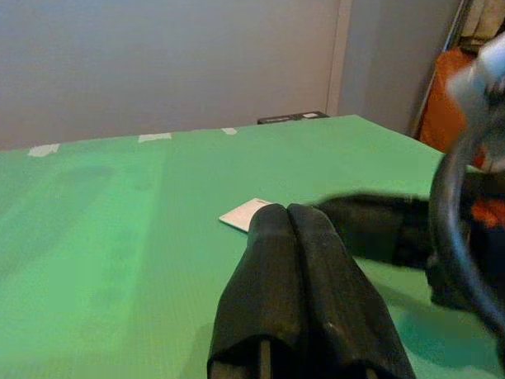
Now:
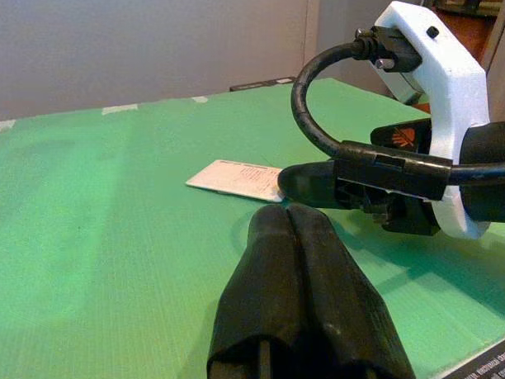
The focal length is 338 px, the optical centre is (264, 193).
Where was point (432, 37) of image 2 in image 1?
moved
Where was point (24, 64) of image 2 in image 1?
[69, 90]
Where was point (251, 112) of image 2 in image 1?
[279, 148]
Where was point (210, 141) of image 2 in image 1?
[240, 176]
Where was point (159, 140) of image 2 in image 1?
[193, 173]
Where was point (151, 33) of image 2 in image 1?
[186, 65]
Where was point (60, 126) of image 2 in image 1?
[100, 153]
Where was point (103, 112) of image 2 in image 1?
[139, 140]
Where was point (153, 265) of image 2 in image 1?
[190, 301]
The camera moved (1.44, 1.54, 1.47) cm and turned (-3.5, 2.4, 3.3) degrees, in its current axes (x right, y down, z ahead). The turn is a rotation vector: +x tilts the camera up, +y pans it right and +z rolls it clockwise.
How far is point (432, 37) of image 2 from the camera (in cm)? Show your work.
Same point in image 1: it moved, so can't triangulate
Estimated depth ~ 14.4 cm
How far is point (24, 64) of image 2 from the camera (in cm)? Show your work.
Same point in image 1: (69, 90)
Lens distortion: small
Without the rotation = (69, 90) rotated by (3.5, -2.4, -3.3) degrees = (39, 76)
Disparity in x = 39 - 24 = 15 px
Pixels from centre = 39 - 264 = -225 px
Depth = (focal length * move right - pixels from centre * move ahead) / disparity = (338 * 1.44 - (-225) * 1.47) / 15 = (486.72 - (-330.75)) / 15 = 817.47 / 15 = 54.5 cm
